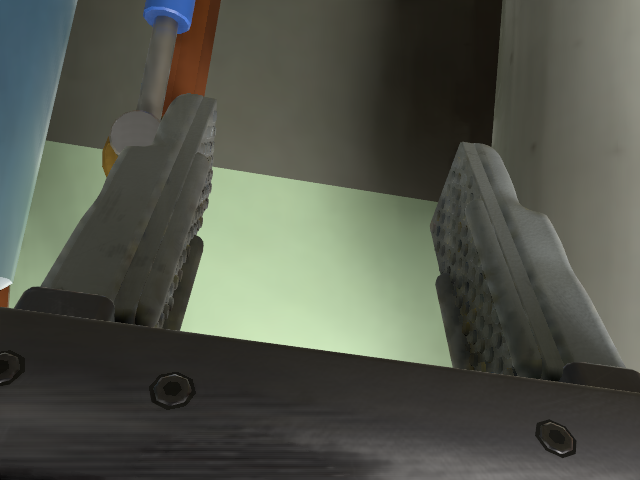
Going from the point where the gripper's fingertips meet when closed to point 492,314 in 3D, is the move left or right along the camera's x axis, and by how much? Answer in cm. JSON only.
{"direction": "right", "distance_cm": 3.0}

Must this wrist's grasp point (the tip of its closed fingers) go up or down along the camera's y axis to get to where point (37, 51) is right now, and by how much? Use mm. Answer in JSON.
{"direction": "up", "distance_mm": 112}

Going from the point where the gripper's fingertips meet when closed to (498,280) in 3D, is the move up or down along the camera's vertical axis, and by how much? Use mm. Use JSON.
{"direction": "down", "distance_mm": 27}

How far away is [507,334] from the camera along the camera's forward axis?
0.096 meters

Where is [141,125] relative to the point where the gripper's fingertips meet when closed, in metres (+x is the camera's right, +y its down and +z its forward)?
(-0.072, -0.024, 0.067)

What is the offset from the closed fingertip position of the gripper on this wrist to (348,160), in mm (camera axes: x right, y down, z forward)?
(42, -106, 751)

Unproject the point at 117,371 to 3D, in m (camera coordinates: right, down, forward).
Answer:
(-0.022, 0.014, 0.061)

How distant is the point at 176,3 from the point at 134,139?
0.201 feet

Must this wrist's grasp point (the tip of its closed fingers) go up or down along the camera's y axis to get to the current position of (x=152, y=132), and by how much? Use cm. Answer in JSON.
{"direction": "up", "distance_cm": 2.2}

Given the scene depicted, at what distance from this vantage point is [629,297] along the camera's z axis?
0.374m

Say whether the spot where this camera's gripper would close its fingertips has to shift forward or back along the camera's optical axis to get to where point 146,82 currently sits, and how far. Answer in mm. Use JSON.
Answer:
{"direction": "forward", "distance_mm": 78}

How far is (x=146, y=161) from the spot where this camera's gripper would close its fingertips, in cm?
5.5

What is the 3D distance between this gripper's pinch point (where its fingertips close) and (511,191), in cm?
4.7

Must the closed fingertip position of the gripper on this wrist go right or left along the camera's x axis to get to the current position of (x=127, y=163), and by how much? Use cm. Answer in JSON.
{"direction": "left", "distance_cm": 4.0}

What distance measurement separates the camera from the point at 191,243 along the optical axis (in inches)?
5.13

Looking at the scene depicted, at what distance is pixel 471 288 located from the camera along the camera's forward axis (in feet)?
0.399

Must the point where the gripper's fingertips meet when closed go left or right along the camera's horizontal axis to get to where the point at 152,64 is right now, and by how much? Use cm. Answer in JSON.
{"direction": "left", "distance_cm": 7.1}

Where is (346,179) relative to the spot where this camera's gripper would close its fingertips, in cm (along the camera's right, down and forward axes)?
(3.9, -7.6, 74.6)
